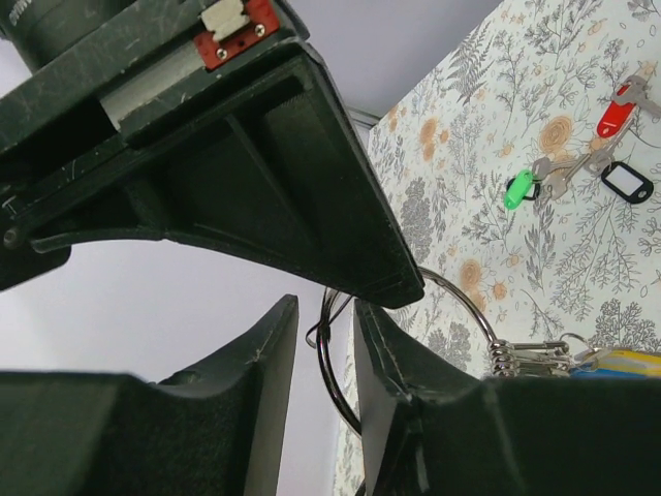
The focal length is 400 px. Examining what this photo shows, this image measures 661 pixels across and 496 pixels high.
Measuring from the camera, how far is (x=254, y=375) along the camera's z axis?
74mm

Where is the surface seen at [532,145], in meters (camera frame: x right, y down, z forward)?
(0.221, -0.120, 0.443)

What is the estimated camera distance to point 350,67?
2.549ft

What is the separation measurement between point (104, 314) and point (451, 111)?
637mm

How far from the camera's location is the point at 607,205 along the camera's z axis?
1.146 ft

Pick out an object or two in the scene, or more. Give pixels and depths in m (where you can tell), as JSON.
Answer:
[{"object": "keyring", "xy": [470, 303]}, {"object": "green-headed key", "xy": [518, 190], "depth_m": 0.440}, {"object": "black-framed tag", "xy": [627, 183], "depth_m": 0.333}, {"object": "red-headed key", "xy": [618, 106], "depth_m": 0.356}]

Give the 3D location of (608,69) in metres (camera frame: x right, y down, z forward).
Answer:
(0.260, -0.173, 0.374)

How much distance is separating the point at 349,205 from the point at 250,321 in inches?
26.13

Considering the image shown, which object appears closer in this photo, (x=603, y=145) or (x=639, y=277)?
(x=639, y=277)

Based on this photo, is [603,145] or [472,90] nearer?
[603,145]

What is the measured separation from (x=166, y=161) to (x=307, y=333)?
679 millimetres

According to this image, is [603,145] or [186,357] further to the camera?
[186,357]

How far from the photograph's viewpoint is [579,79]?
0.402 metres

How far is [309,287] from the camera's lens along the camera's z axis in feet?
2.646

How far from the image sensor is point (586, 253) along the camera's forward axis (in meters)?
0.358

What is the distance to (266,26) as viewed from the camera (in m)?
0.086

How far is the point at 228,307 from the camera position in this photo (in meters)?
0.733

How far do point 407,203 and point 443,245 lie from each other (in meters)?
0.140
